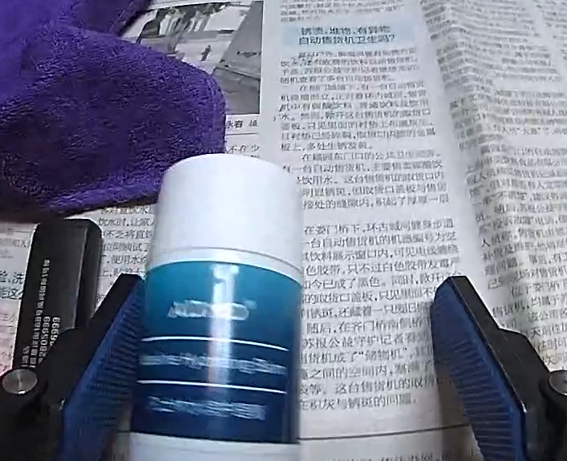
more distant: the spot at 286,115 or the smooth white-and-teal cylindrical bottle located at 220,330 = spot at 286,115
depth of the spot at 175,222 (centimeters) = 10.7
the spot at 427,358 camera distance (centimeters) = 12.0
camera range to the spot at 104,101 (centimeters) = 13.0
